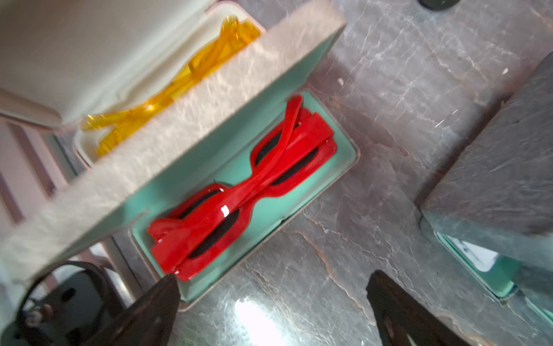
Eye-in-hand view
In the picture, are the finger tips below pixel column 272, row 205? yes
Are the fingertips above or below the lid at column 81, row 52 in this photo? below
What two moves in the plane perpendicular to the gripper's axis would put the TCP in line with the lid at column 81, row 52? 4.6 inches left; 3.8 inches up
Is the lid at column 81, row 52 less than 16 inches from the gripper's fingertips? yes
